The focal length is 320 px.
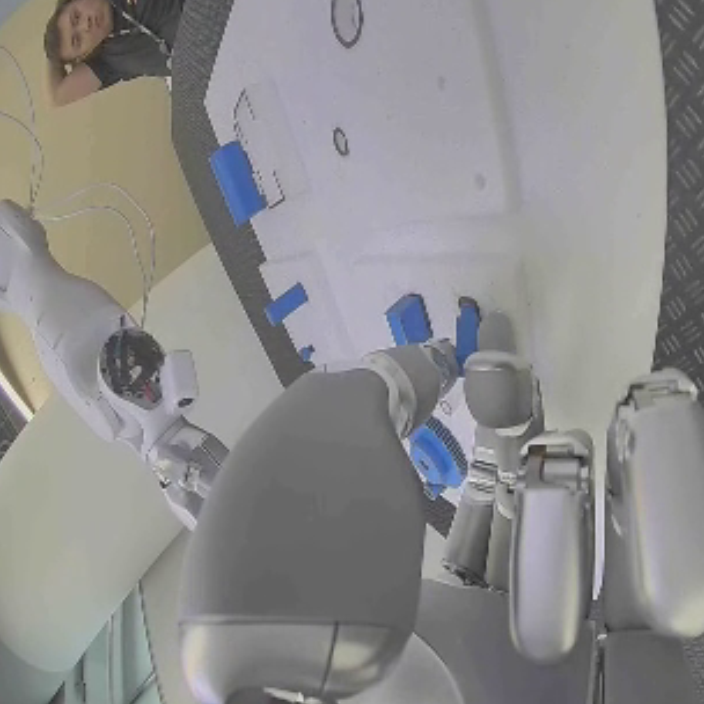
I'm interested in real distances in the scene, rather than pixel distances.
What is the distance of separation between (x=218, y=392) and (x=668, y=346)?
5.794ft

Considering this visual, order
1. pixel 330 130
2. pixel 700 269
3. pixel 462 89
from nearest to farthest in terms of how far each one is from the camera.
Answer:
pixel 700 269 → pixel 462 89 → pixel 330 130

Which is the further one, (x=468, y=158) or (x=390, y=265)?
(x=390, y=265)

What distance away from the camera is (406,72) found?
0.343 ft

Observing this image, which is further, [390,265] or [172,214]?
[172,214]

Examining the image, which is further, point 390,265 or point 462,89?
point 390,265

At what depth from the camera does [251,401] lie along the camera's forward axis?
1746mm

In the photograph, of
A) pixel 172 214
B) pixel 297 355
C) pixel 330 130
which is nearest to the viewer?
pixel 330 130

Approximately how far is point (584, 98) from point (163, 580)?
2.18 metres

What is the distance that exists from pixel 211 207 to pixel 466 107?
54.0 cm

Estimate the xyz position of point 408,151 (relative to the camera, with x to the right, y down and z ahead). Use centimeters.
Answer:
(2.0, -6.7, 12.2)

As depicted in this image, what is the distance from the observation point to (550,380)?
0.12m

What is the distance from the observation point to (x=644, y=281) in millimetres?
68

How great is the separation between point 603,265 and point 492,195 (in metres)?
0.04

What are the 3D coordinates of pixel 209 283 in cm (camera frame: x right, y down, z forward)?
(-71.5, -27.9, 153.1)

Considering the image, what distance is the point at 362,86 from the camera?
0.415 feet

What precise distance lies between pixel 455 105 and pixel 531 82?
2.8 cm

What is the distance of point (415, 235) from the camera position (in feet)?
0.49

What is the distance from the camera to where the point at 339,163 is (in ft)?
0.55

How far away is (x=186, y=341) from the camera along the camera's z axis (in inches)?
58.79

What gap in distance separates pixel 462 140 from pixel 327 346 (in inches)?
9.08

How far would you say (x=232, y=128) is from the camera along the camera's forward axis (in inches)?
11.25

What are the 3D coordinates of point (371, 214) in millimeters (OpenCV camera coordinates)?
(9, -58, 163)
